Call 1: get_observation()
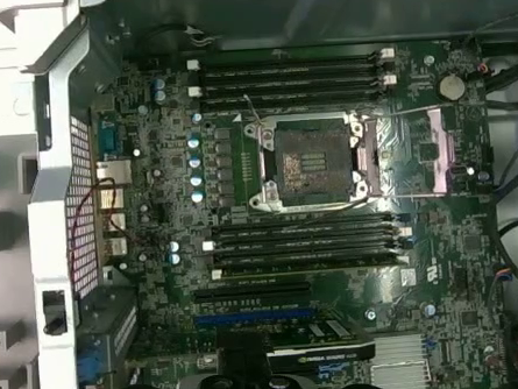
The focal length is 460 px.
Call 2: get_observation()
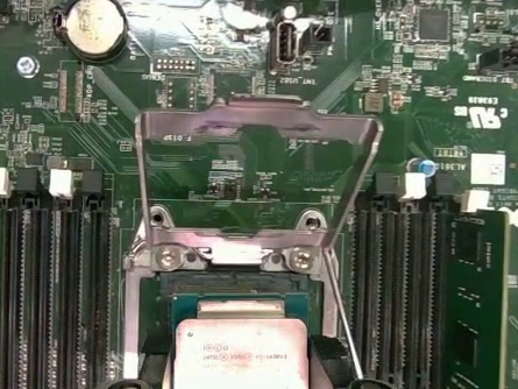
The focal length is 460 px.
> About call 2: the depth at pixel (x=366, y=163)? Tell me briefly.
The camera is 171 mm from pixel (x=366, y=163).
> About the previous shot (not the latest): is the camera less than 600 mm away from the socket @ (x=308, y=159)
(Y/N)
Y.
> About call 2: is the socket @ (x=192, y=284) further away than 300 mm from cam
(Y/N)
N.
